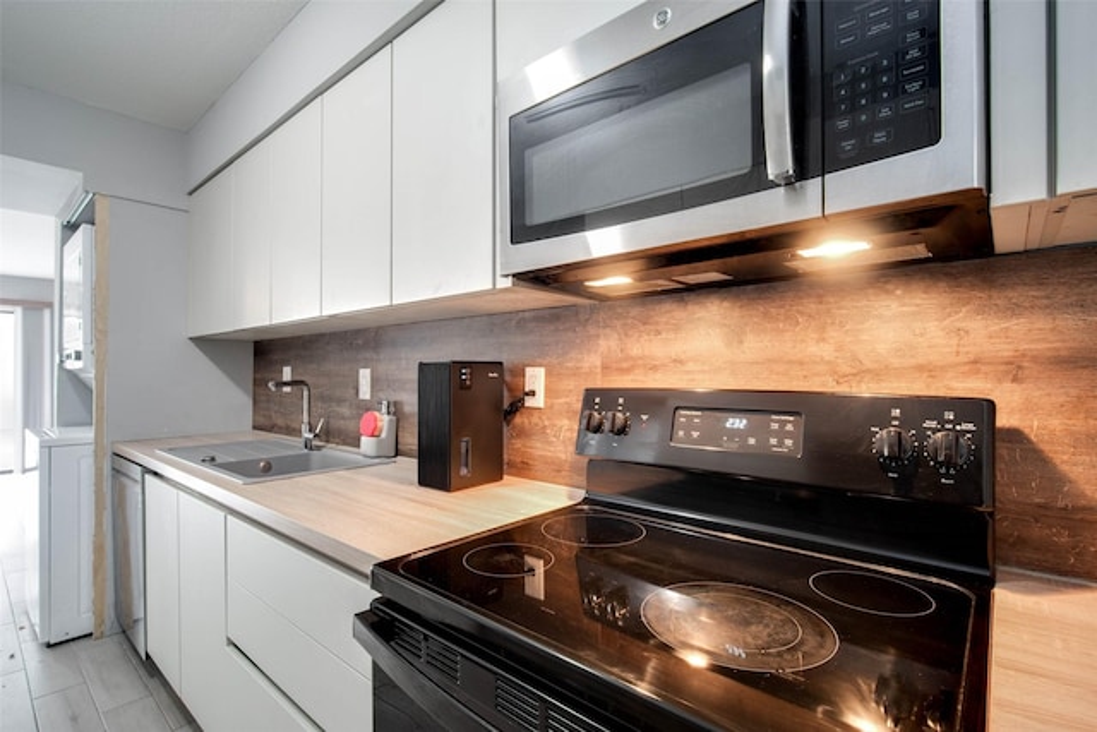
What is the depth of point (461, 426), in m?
1.358
